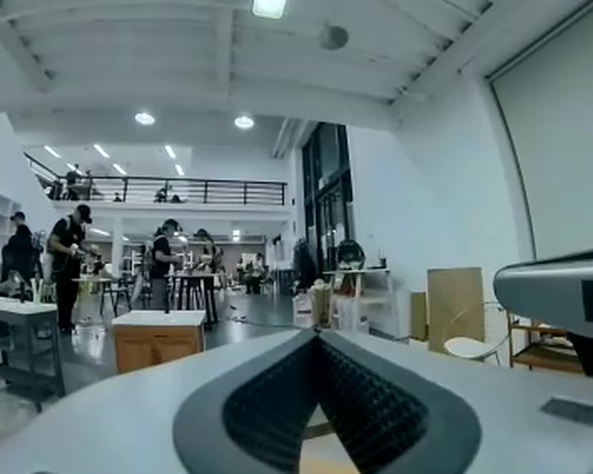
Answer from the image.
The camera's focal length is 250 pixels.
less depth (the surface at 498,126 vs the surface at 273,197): surface at 498,126
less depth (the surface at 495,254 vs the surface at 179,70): surface at 495,254
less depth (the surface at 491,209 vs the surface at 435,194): surface at 491,209
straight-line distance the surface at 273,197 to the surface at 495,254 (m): 4.2
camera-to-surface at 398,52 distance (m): 1.8
